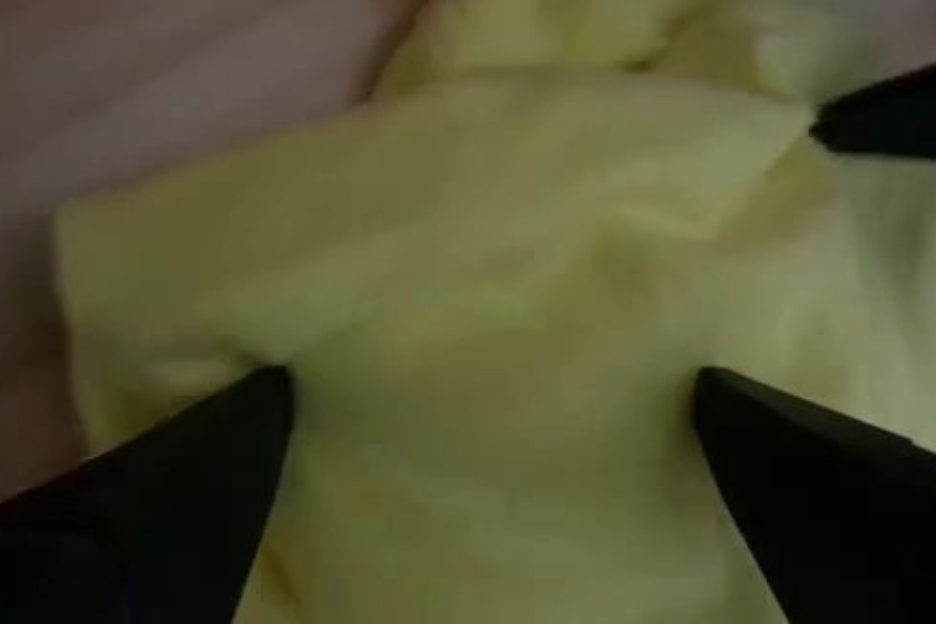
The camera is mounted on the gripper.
Prompt: How far does the TCP still need to travel forward to reach the level of the garment at (571, 225) (metres)? Round it.
Response: ~0.02 metres.

Prompt: Relative to the hand, does the garment at (571, 225) fall on the left or right?
Response: Right.

